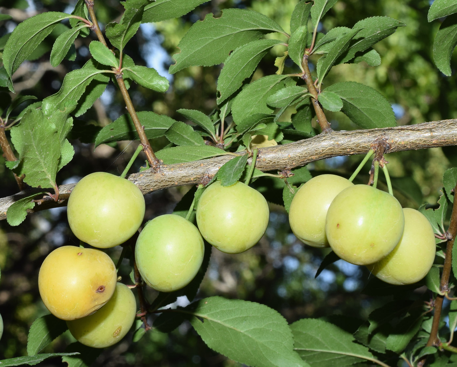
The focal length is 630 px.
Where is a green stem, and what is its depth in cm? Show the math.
Position in the image: (252, 166)
Edges: (246, 184), (256, 148)
Apparent size = √((256 − 246)² + (184 − 148)²) = 37 px
Real size ≈ 1.5 cm
Depth = focal length × real size ÷ apparent size = 630 × 1.5 ÷ 37 = 25.5 cm
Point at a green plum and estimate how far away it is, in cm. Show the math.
Position in the image: (364, 224)
Edges: (338, 255), (388, 194)
Apparent size = √((388 − 338)² + (255 − 194)²) = 79 px
Real size ≈ 2.8 cm
Depth = focal length × real size ÷ apparent size = 630 × 2.8 ÷ 79 = 22.3 cm
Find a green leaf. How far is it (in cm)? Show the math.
Position in the image: (220, 37)
Edges: (170, 67), (267, 17)
Apparent size = √((267 − 170)² + (67 − 17)²) = 109 px
Real size ≈ 4.8 cm
Depth = focal length × real size ÷ apparent size = 630 × 4.8 ÷ 109 = 27.7 cm
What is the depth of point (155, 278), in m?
0.234
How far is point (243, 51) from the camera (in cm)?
27.3
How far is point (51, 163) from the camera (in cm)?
23.6
